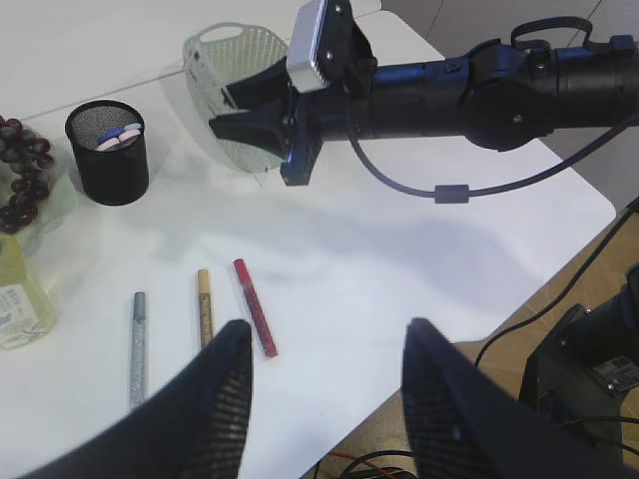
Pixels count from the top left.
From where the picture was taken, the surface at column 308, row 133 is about 17.1 inches away.
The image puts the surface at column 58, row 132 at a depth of 26.3 inches.
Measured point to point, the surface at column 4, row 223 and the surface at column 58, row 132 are 6.4 inches apart.
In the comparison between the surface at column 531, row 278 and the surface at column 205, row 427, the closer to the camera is the surface at column 205, row 427.
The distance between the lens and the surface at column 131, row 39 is 31.3 inches.
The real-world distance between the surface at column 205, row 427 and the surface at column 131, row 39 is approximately 33.0 inches.
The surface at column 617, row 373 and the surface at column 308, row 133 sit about 19.2 inches from each other.
